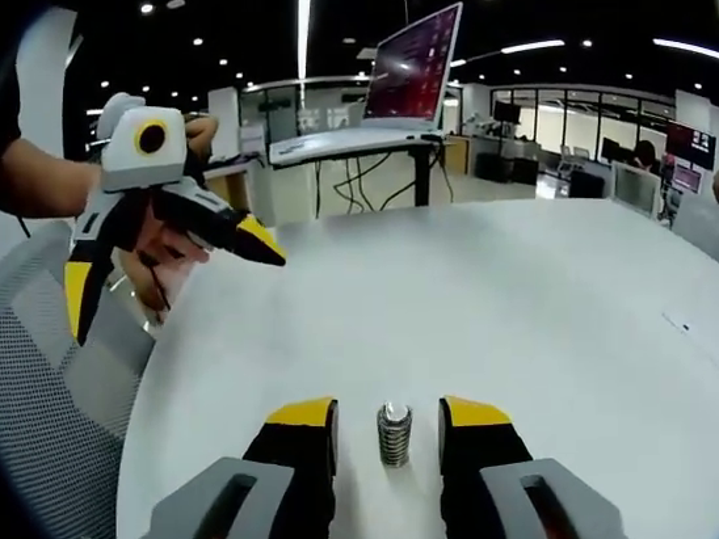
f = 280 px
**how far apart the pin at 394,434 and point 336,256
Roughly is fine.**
1 foot

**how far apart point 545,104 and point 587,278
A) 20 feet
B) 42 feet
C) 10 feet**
A) 20 feet

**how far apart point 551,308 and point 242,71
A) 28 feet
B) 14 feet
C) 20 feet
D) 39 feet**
C) 20 feet

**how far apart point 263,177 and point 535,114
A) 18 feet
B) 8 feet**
A) 18 feet

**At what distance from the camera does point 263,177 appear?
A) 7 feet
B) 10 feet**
A) 7 feet

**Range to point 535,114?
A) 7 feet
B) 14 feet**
B) 14 feet

